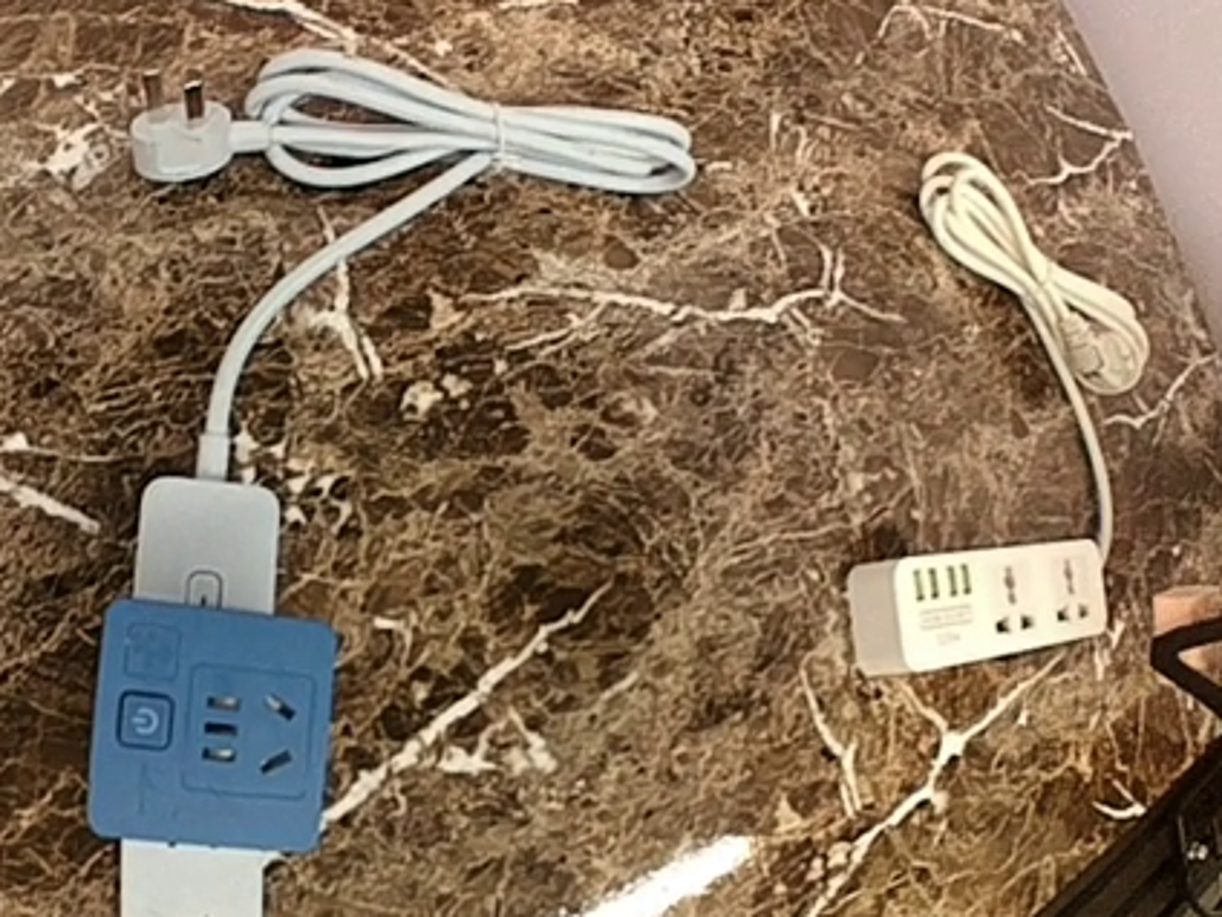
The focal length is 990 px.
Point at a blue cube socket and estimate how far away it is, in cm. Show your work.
Position in the image: (214, 699)
Edge pixels: (201, 843), (222, 610)
Size in the image = √((222 − 201)² + (843 − 610)²) = 234 px
Physical size ≈ 5.8 cm
Depth = focal length × physical size / size in the image = 990 × 5.8 / 234 = 24.5 cm
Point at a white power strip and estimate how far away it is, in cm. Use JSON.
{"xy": [984, 604], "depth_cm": 40.2}
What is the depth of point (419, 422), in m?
0.354
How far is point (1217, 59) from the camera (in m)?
0.527
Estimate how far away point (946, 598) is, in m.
0.394
